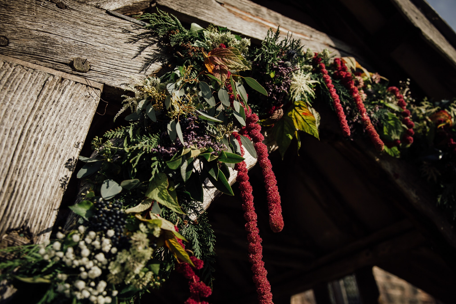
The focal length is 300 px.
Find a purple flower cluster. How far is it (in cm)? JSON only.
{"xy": [189, 136], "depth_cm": 47.2}
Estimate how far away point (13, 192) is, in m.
0.401
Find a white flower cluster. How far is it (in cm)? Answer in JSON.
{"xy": [134, 262], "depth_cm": 37.3}
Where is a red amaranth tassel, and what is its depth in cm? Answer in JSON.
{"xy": [266, 172], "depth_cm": 48.1}
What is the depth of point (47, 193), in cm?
42.3
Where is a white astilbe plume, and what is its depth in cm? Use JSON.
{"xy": [137, 93], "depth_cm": 49.3}
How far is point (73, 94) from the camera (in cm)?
48.5
